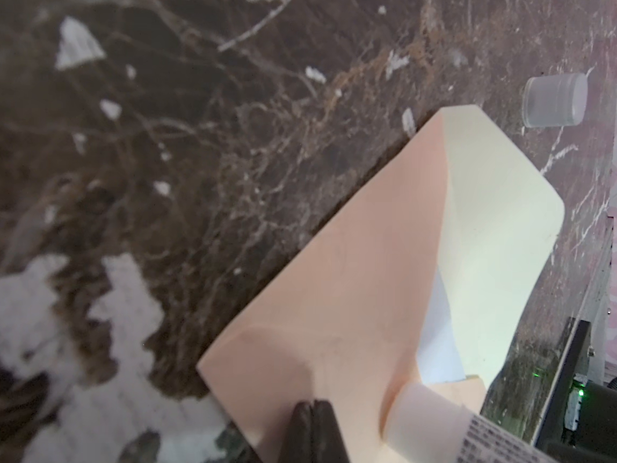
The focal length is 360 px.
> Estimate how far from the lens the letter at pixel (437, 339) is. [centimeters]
14.8 cm
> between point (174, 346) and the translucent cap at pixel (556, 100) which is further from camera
the translucent cap at pixel (556, 100)
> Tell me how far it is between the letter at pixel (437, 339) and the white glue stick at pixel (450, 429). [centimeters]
3.8 cm
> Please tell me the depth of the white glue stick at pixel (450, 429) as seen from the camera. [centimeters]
11.5 cm
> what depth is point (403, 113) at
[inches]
4.6 in
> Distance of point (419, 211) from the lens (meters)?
0.127 m
